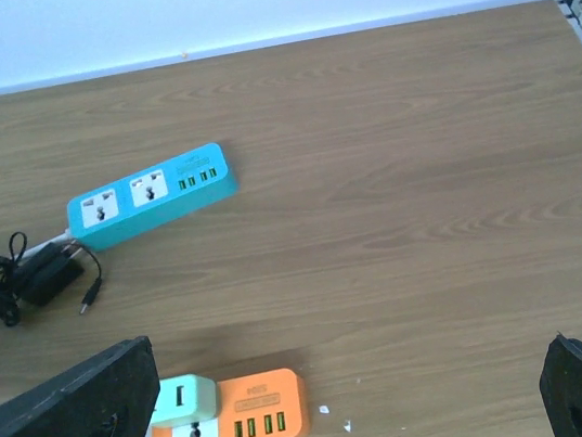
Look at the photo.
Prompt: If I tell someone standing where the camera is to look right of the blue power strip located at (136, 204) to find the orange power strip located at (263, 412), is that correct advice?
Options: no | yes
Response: yes

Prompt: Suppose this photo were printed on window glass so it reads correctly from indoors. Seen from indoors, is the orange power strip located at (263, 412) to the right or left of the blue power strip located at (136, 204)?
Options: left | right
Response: right

